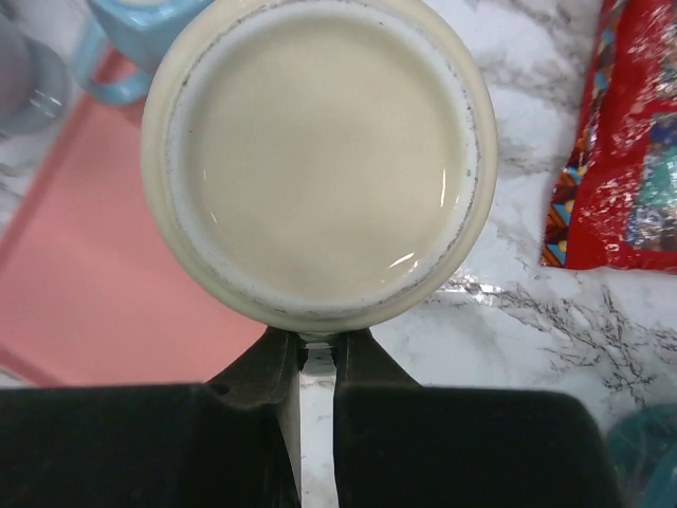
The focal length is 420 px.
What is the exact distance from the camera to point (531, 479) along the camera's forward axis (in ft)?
0.098

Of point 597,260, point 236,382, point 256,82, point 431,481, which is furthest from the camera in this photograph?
point 597,260

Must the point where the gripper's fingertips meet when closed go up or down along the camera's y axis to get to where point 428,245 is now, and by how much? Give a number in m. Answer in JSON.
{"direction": "up", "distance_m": 0.023}

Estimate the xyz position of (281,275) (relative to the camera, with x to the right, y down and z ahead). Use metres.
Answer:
(-0.015, 0.005, 0.106)

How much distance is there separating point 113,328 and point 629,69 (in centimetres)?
37.8

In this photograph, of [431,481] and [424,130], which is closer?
[431,481]

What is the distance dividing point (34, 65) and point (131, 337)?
18.8 centimetres

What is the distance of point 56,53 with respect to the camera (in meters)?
0.283

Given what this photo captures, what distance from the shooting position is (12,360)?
0.290 m

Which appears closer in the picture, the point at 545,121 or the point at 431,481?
the point at 431,481

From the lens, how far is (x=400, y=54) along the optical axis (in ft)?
0.324

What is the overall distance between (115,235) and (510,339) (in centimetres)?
28.8

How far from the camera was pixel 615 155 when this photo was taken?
26.1cm

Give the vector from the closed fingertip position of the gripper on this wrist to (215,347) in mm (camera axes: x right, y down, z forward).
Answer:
(-83, 45, 143)

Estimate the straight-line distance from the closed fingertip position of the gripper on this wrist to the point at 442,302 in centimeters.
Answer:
16.5

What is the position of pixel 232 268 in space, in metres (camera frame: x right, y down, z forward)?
(-0.027, 0.003, 0.103)

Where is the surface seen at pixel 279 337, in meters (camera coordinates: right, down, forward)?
(-0.016, 0.021, 0.106)

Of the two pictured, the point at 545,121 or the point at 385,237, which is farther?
the point at 545,121

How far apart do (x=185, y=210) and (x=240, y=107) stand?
0.028 meters

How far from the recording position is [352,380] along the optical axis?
0.079 meters

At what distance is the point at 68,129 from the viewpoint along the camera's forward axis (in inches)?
11.06

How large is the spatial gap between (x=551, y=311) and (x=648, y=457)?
0.106 m

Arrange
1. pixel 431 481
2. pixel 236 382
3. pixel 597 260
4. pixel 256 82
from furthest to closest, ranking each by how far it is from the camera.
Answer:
pixel 597 260 > pixel 256 82 > pixel 236 382 > pixel 431 481

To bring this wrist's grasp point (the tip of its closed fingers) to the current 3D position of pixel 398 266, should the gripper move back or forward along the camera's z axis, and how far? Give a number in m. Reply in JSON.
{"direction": "back", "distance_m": 0.040}

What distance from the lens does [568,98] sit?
287 mm

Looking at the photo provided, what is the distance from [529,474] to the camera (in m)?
0.030

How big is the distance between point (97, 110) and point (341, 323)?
0.884 ft
